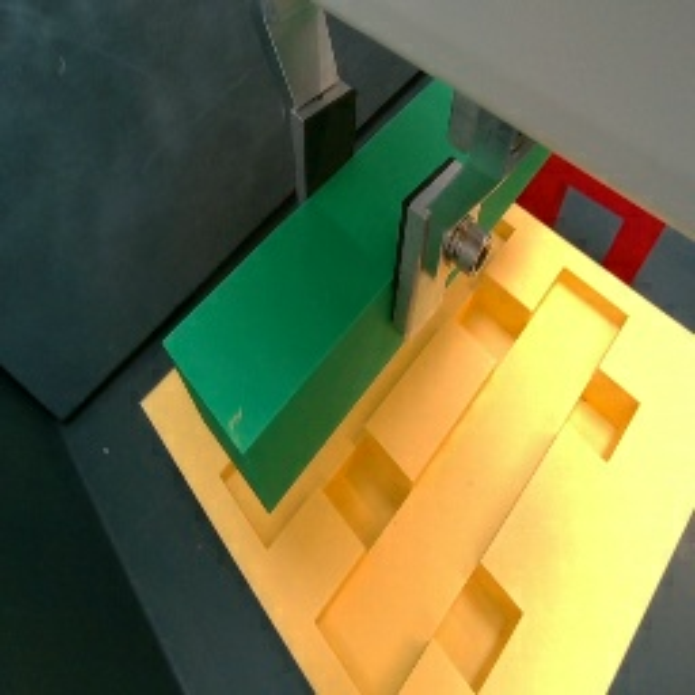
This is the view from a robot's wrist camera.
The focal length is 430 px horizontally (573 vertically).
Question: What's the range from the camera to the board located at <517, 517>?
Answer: 0.198 m

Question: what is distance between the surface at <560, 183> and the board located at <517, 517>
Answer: 0.176 m

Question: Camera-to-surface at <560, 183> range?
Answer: 0.281 m

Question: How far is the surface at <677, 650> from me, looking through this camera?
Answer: 0.215 m

